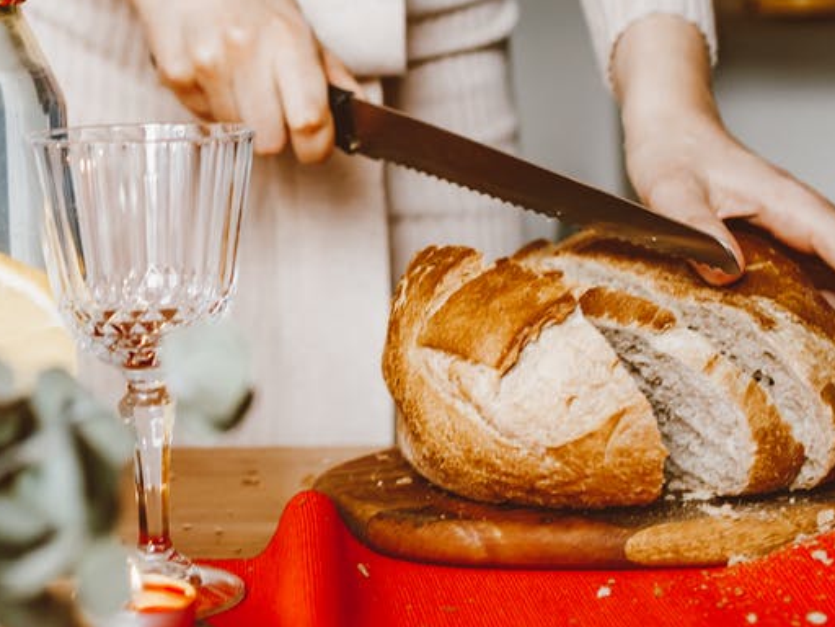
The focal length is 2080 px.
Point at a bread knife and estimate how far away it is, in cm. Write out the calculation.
Location: (511, 180)
Endpoints: (335, 115), (737, 263)
Apparent size = sqrt((737 - 335)**2 + (263 - 115)**2) = 428 px
Actual size ~ 19.7 cm
Distance = focal length * actual size / apparent size = 2080 * 19.7 / 428 = 95.7 cm
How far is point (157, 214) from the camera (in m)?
0.765
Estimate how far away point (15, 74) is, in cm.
83.4
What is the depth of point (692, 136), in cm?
103.6
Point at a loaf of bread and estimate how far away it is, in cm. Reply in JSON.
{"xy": [625, 377], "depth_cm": 86.6}
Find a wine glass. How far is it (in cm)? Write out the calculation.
Location: (144, 281)
Endpoints: (132, 128), (199, 609)
Apparent size = sqrt((199 - 132)**2 + (609 - 128)**2) = 486 px
Actual size ~ 18.0 cm
Distance = focal length * actual size / apparent size = 2080 * 18.0 / 486 = 77.0 cm
